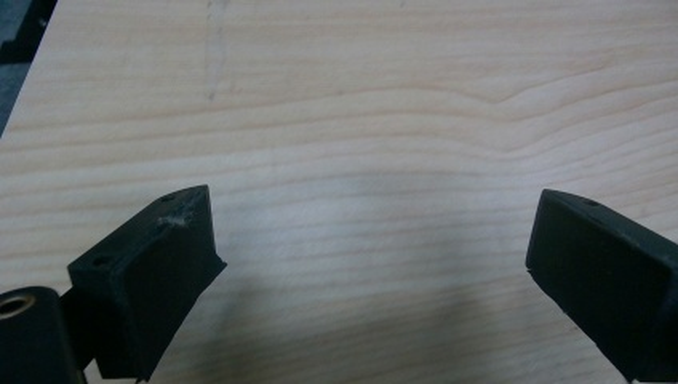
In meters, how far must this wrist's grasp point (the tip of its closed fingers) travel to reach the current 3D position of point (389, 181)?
0.021

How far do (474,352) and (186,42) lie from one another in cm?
17.3

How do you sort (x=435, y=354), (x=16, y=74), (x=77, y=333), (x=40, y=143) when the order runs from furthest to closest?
(x=16, y=74)
(x=40, y=143)
(x=435, y=354)
(x=77, y=333)

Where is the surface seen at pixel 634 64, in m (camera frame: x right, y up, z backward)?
(0.135, 0.058, -0.158)

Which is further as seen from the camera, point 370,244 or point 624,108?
point 624,108

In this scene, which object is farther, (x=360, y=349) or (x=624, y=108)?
(x=624, y=108)

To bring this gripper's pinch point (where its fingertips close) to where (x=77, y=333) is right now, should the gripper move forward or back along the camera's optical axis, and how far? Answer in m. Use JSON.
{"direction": "back", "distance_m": 0.052}

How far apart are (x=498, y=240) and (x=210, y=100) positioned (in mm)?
125

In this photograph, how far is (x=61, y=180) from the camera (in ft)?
0.417

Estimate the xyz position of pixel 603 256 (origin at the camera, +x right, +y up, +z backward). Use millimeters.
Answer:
(49, -12, -64)

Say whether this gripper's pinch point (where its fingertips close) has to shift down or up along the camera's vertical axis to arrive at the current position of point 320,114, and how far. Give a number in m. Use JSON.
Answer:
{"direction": "up", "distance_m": 0.039}

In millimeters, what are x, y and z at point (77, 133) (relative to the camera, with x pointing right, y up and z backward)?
(-104, 23, -137)

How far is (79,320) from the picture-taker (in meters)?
0.061

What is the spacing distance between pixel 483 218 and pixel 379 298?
47 millimetres

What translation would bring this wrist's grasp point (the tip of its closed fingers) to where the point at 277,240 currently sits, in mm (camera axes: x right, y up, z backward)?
(-30, -9, -4)

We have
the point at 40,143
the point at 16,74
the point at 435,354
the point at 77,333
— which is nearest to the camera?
the point at 77,333

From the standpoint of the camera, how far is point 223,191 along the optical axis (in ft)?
0.412

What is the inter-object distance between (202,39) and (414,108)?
0.105 meters

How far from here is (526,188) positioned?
0.418 feet

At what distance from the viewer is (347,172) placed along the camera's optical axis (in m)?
0.130

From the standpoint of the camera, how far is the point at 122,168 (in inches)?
5.10

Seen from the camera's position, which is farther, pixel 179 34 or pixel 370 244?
pixel 179 34

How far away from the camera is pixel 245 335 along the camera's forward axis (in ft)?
0.341

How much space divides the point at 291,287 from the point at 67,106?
12.2 cm

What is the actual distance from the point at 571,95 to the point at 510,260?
0.278 ft

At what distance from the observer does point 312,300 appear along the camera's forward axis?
0.109m

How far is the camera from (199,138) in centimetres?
13.6
